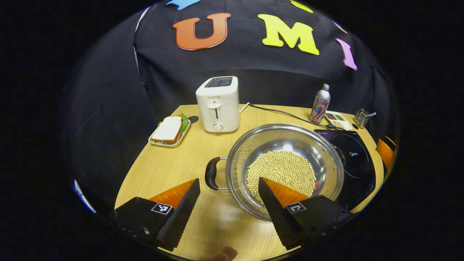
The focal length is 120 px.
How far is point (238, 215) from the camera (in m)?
0.174
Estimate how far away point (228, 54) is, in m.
0.448
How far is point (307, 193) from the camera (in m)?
0.185
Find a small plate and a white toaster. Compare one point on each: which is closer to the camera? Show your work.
Small plate: pixel (150, 141), depth ≈ 32.9 cm
White toaster: pixel (216, 92), depth ≈ 28.2 cm
Comparison: 28.2 < 32.9
Answer: white toaster
